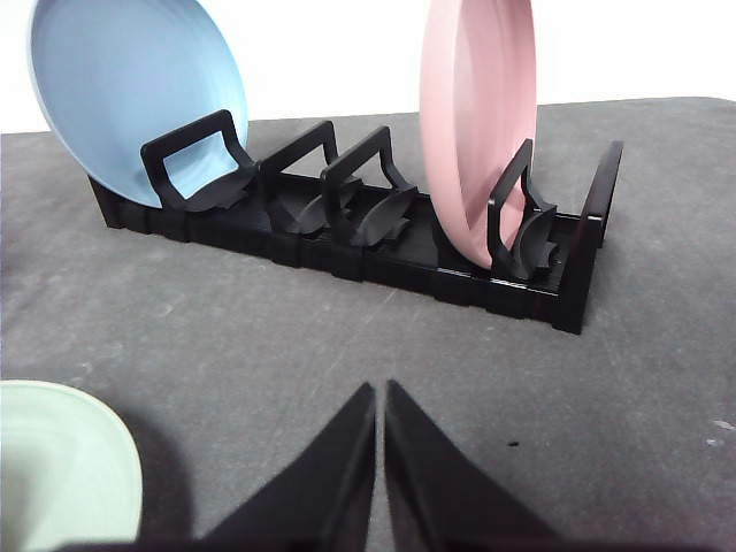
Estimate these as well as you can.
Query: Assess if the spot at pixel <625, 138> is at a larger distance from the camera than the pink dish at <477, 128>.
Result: Yes
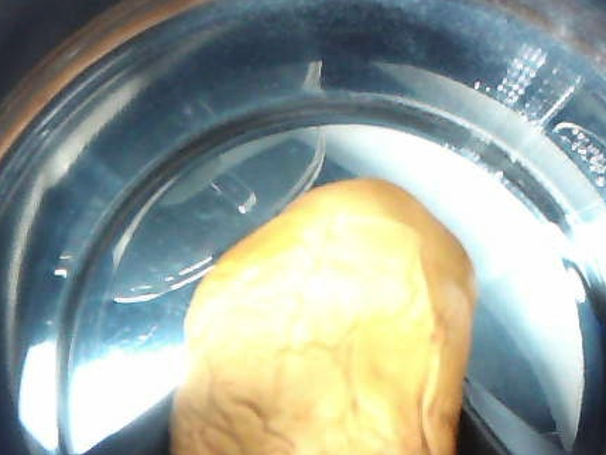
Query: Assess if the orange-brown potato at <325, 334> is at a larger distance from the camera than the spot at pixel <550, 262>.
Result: No
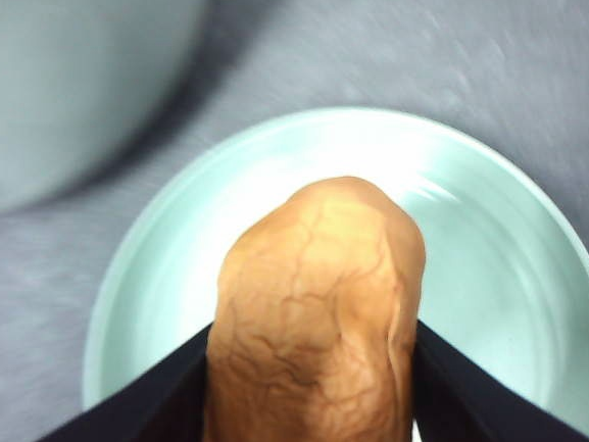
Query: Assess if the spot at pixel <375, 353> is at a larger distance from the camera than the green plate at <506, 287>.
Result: No
